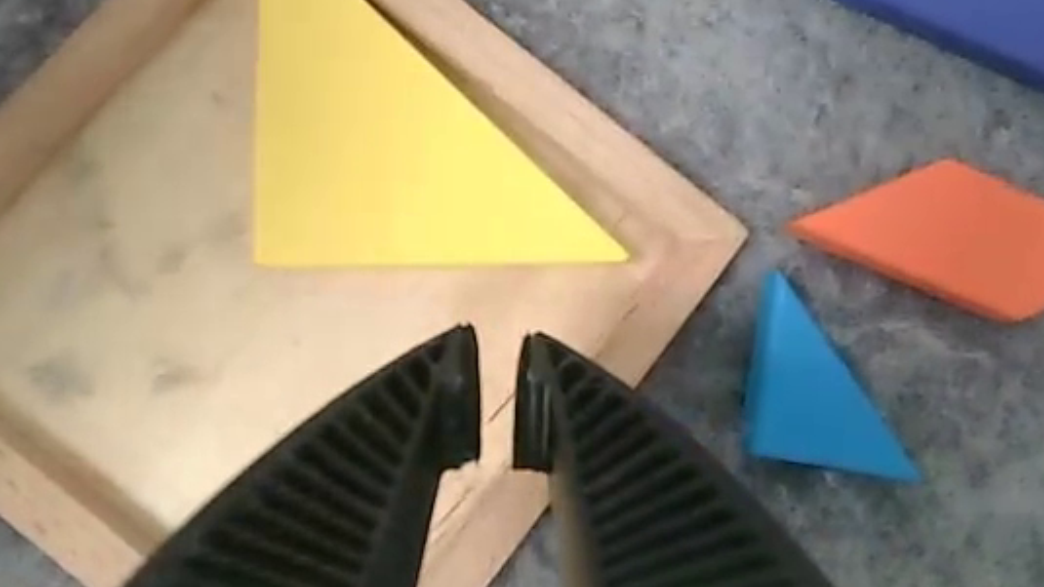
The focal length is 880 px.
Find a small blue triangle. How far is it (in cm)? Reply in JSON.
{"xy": [814, 381], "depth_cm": 16.5}
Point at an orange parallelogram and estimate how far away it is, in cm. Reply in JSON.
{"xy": [980, 238], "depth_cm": 17.2}
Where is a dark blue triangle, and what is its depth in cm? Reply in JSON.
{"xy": [980, 4], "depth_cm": 18.1}
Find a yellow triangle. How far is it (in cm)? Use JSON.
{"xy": [385, 139], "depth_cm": 16.3}
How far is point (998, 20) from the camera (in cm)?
18.1
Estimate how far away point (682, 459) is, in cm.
10.3
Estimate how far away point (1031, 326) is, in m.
0.18
